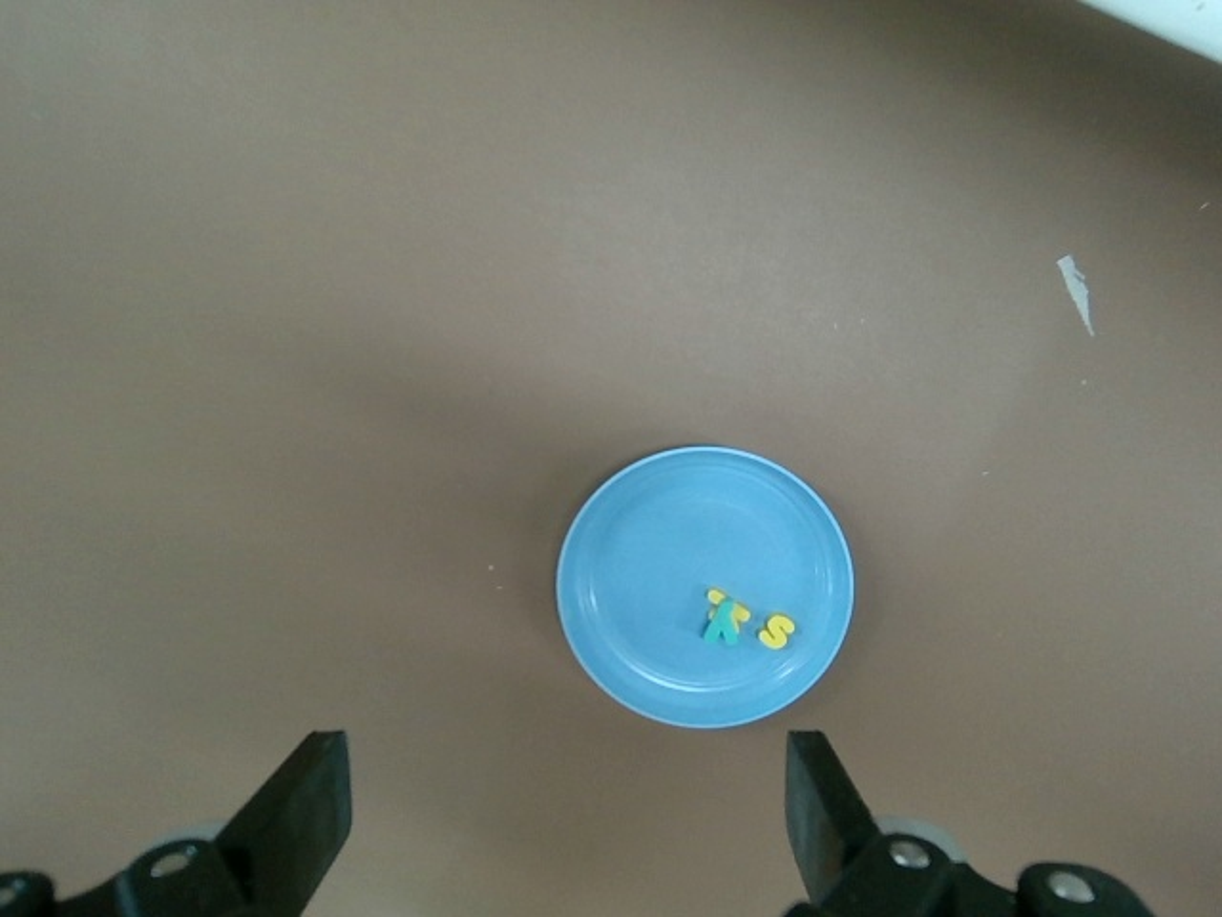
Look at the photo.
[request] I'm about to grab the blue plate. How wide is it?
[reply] 19.7cm
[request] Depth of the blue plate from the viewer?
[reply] 50.9cm
